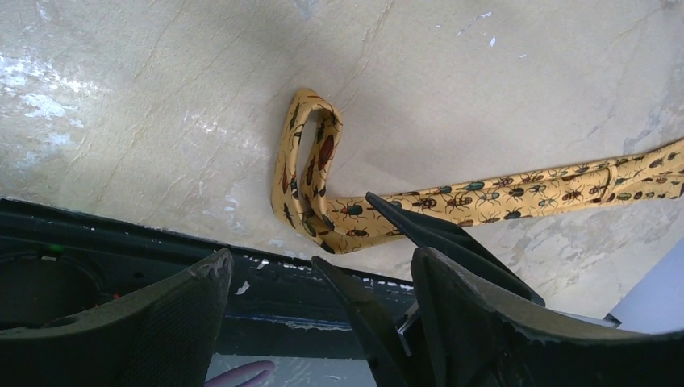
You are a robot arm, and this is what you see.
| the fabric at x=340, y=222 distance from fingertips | 129 millimeters. |
